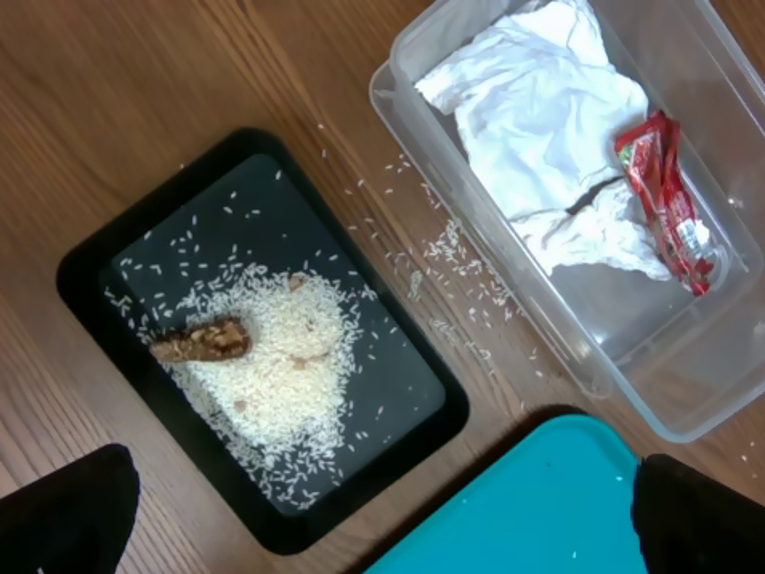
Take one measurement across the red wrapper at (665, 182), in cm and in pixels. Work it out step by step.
Physical size ≈ 13.5 cm
Opposite edges: (641, 125), (710, 287)
Size in the image = sqrt((710 - 641)^2 + (287 - 125)^2) = 176 px
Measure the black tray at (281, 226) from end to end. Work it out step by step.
Physical size ≈ 28.6 cm
Opposite edges: (152, 194), (374, 493)
Size in the image = sqrt((374 - 152)^2 + (493 - 194)^2) = 372 px
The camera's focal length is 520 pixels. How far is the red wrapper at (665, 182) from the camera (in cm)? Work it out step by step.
Depth = focal length * physical size / size in the image = 520 * 13.5 / 176 = 39.9 cm
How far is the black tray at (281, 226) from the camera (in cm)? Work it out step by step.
Depth = focal length * physical size / size in the image = 520 * 28.6 / 372 = 40.0 cm
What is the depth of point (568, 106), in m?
0.386
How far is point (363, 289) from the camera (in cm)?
40.8
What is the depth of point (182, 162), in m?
0.392
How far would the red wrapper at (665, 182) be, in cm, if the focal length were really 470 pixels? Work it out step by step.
Depth = focal length * physical size / size in the image = 470 * 13.5 / 176 = 36.1 cm
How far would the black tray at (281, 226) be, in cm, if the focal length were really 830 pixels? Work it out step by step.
Depth = focal length * physical size / size in the image = 830 * 28.6 / 372 = 63.8 cm
